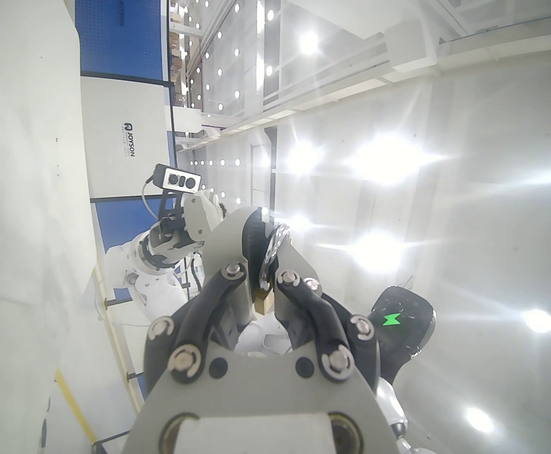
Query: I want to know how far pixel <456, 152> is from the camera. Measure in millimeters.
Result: Roughly 3283 millimeters.
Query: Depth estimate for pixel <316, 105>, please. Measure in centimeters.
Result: Around 488.0 centimeters.
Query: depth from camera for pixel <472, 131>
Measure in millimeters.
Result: Looks like 3094 millimeters.
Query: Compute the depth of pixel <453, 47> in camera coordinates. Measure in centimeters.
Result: 283.8 centimeters, roughly.
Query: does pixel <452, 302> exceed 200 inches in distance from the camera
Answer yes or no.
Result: no
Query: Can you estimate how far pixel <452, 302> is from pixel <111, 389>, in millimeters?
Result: Somewhere around 5314 millimeters.
